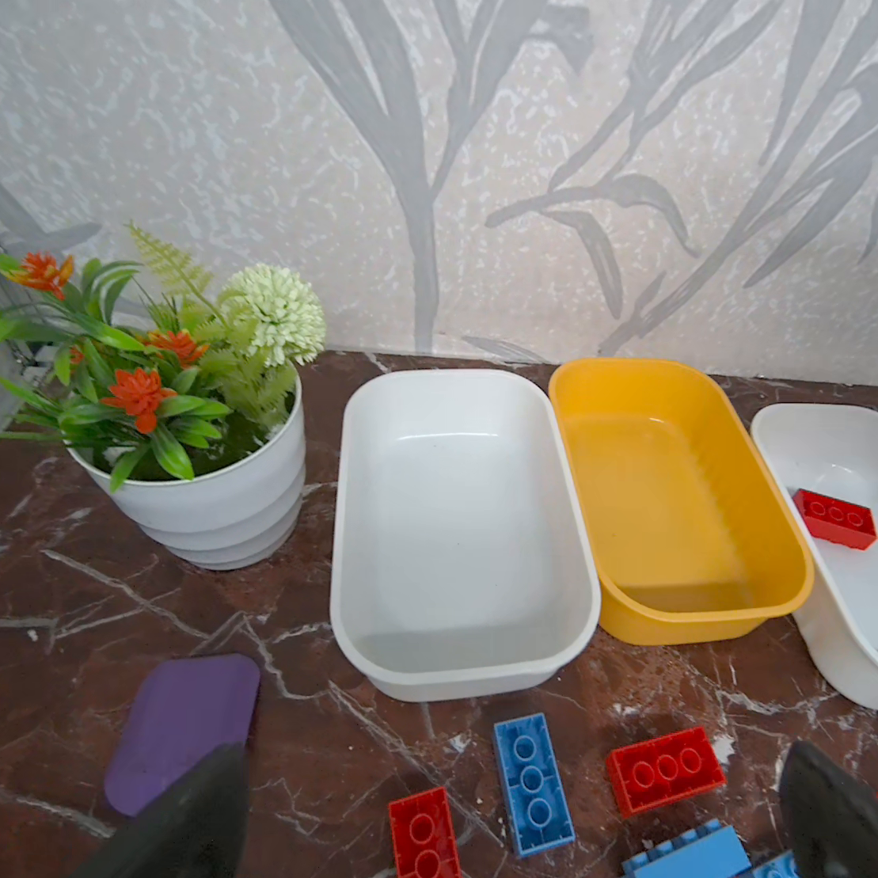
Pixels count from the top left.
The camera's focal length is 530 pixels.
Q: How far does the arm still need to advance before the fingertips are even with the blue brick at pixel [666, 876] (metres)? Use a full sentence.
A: The forward offset of the blue brick at pixel [666, 876] from the gripper's fingertips along the gripper's pointing direction is 0.099 metres.
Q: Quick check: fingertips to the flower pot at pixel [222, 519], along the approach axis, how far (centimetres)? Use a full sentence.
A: The gripper's remaining advance to be level with the flower pot at pixel [222, 519] is 22.0 centimetres.
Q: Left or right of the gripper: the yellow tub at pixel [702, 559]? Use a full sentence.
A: In this image, the yellow tub at pixel [702, 559] sits on the gripper's right.
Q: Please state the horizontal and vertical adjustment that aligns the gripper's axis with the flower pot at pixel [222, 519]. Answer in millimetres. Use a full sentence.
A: The sideways and vertical offset from the gripper's axis to the flower pot at pixel [222, 519] is 173 millimetres left and 82 millimetres down.
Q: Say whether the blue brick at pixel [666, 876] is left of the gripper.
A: No.
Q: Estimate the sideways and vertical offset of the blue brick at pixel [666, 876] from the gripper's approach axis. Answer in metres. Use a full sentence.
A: Aligning the claw with the blue brick at pixel [666, 876] in the tool frame takes 0.082 metres right and 0.214 metres down.
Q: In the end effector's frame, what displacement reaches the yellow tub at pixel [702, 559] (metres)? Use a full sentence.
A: The fingertips will meet the yellow tub at pixel [702, 559] after a gripper-frame move of 0.161 metres right, 0.170 metres down and 0.301 metres forward.
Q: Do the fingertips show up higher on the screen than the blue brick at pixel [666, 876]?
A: Yes.
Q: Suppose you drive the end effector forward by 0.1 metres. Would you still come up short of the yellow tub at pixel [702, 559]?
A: Yes.
